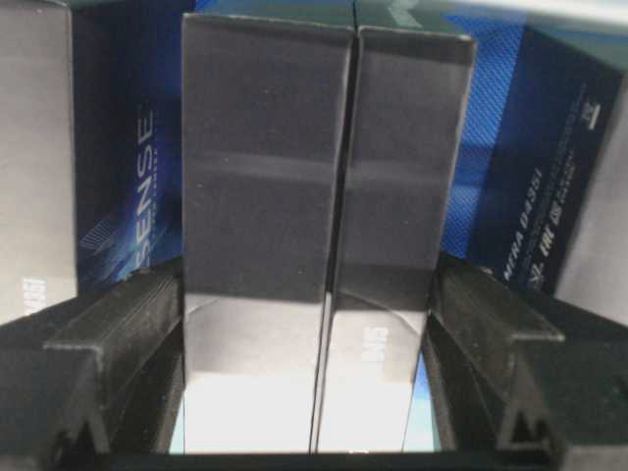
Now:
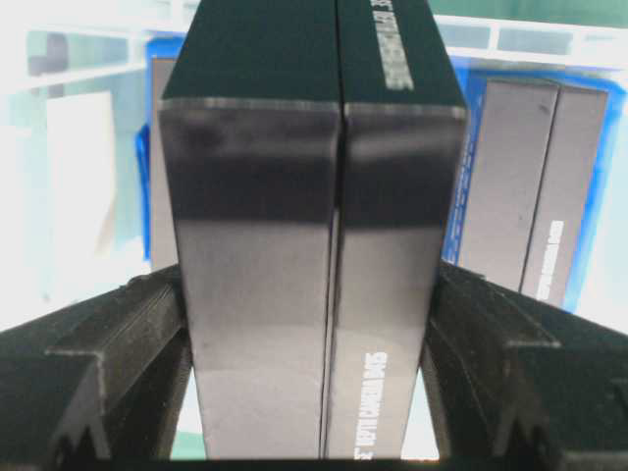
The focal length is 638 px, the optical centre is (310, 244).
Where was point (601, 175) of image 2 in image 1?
out of view
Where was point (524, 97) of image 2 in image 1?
out of view
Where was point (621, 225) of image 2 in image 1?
out of view
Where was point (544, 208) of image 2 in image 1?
out of view
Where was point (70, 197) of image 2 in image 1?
out of view
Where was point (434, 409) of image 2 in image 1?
on the gripper
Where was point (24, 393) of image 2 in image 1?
on the gripper
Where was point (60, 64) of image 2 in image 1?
out of view
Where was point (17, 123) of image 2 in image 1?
out of view
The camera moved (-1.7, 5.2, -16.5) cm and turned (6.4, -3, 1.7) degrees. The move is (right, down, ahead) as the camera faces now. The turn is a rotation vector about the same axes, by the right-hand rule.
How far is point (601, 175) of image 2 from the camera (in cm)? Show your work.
Same point in image 1: out of view, so can't triangulate
Depth ~ 36.7 cm
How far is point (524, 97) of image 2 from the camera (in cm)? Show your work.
Same point in image 1: out of view, so can't triangulate
Depth ~ 27.5 cm
